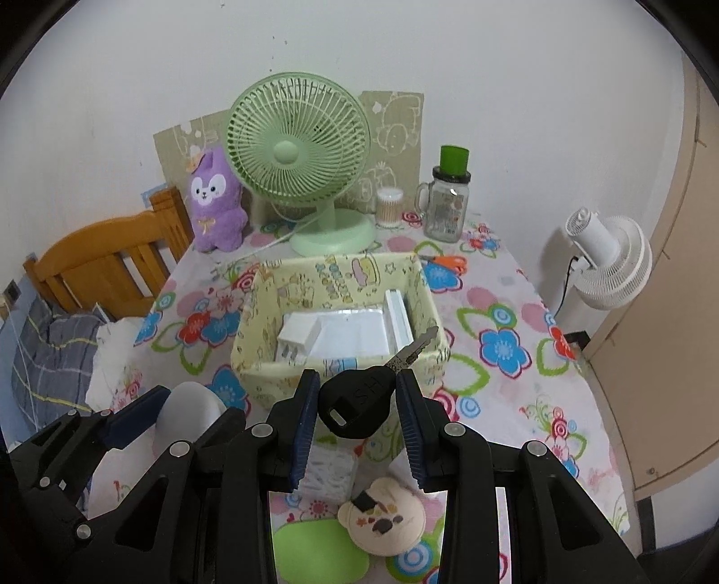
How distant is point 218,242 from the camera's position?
515mm

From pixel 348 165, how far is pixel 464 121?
1.126 ft

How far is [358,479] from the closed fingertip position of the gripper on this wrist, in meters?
0.17

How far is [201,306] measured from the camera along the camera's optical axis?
0.42 meters

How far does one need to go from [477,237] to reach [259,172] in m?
0.44

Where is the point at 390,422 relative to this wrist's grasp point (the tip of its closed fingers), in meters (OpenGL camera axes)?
(0.035, -0.089, -0.153)

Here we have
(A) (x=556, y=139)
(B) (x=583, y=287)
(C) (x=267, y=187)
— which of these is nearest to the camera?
(C) (x=267, y=187)

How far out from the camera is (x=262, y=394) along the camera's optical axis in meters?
0.26

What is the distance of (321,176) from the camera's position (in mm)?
346

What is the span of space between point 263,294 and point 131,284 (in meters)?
0.71

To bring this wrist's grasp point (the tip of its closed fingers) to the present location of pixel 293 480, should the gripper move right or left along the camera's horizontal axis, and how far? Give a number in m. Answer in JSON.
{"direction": "left", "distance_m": 0.019}

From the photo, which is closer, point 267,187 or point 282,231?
point 267,187

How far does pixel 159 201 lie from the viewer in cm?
48.8

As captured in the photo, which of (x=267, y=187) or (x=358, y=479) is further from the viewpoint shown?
(x=267, y=187)

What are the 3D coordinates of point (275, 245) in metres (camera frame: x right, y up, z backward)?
(-0.167, 0.127, -0.537)

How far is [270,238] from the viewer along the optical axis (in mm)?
558

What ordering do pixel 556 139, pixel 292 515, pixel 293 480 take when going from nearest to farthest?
pixel 293 480, pixel 292 515, pixel 556 139

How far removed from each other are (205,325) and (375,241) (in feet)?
1.14

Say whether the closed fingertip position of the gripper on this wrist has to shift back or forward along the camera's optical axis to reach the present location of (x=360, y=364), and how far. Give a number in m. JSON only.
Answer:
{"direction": "forward", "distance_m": 0.095}

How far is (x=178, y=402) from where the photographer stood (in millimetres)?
127

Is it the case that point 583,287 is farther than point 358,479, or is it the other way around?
point 583,287

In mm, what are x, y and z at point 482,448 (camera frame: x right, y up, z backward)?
(36, -40, -66)

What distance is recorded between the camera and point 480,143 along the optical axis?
0.50 meters

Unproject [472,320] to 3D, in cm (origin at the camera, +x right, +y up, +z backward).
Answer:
(16.8, -1.8, -37.8)

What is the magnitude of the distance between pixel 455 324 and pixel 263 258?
36.7 centimetres

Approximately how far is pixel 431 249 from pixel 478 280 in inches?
4.49

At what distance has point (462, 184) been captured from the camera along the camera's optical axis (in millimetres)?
428
